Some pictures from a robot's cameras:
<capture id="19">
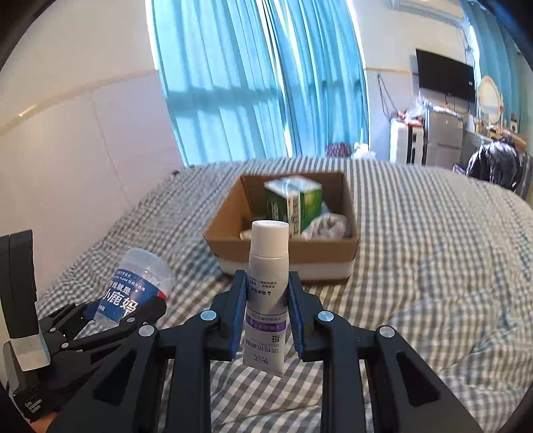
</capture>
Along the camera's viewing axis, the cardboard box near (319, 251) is 260 mm out.
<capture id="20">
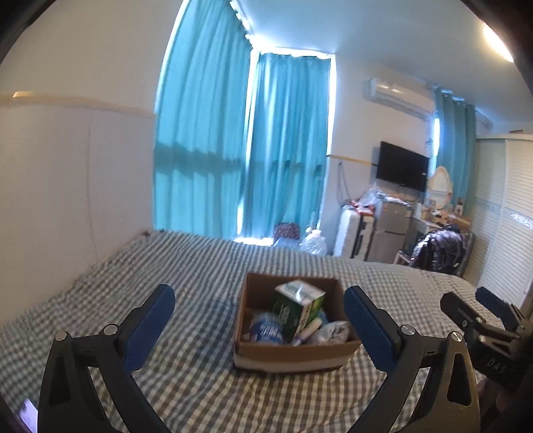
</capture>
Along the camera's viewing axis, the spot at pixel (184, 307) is 443 mm out.
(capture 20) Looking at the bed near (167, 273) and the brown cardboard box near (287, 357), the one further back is the bed.
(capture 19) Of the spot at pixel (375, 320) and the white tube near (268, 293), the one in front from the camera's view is the white tube near (268, 293).
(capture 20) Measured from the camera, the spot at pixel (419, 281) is 557 mm away.
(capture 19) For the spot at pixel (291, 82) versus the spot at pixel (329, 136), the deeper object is the spot at pixel (329, 136).
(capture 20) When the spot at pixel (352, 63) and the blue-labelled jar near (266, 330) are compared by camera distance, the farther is the spot at pixel (352, 63).
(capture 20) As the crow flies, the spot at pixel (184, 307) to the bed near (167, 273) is 152 mm.
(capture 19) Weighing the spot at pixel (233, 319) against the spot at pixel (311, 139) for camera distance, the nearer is the spot at pixel (233, 319).
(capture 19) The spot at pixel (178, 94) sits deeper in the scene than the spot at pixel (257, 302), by 707 mm.
